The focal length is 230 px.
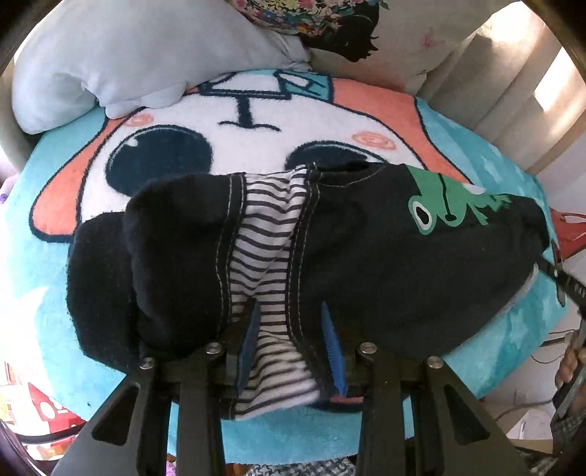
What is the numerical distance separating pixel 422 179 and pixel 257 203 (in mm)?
135

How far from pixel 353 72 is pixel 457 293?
0.280 metres

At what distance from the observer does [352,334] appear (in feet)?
0.275

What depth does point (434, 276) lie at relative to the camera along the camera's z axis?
0.422ft

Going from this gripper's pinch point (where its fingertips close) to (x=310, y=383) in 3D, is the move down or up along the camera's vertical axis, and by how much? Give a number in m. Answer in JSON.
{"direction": "down", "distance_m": 0.028}

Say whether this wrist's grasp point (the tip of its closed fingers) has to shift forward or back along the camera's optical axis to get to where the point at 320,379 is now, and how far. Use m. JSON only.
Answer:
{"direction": "back", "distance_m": 0.039}

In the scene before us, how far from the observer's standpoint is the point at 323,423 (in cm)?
10.4

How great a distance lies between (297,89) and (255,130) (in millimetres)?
87

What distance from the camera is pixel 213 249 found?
95 mm

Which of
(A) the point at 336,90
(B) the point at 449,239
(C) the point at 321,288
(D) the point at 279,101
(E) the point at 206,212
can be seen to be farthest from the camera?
(A) the point at 336,90

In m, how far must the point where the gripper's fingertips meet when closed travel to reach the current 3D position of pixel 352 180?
0.084

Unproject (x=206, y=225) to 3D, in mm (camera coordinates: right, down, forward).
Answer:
(-36, -9, 91)

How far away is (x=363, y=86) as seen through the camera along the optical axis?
9.16 inches

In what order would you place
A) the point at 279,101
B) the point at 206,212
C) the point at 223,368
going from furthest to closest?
the point at 279,101
the point at 206,212
the point at 223,368

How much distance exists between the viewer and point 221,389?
6.1 centimetres

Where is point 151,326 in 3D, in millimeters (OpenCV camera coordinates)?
(-57, 33, 76)

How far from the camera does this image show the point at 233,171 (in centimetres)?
15.8

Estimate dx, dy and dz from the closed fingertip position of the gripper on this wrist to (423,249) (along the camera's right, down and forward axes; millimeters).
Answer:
(89, -32, 2)

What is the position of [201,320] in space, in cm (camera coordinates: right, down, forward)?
(-3.8, 3.2, 8.8)

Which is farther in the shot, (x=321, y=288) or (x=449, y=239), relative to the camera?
(x=449, y=239)

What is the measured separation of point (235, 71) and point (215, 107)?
0.252 ft

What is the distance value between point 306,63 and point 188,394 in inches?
13.15

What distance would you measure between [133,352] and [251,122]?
0.193 m

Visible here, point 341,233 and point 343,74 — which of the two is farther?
point 343,74

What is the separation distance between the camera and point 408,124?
221 millimetres

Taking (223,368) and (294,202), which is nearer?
(223,368)

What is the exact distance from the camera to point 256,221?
0.326 ft
